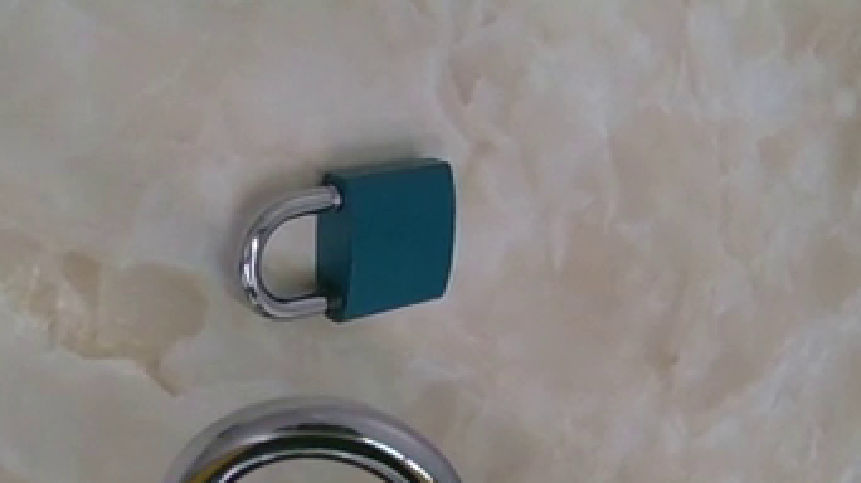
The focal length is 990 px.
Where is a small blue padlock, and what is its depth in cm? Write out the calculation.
Position in the image: (386, 217)
Edge pixels: (340, 172), (358, 317)
Size in the image = √((358 - 340)² + (317 - 172)²) = 146 px
True size ≈ 3.6 cm
Depth = focal length × true size / size in the image = 990 × 3.6 / 146 = 24.4 cm
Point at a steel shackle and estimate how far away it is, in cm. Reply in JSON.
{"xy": [336, 431], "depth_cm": 8.4}
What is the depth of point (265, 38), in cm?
22.6
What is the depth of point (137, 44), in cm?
20.8
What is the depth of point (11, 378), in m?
0.211
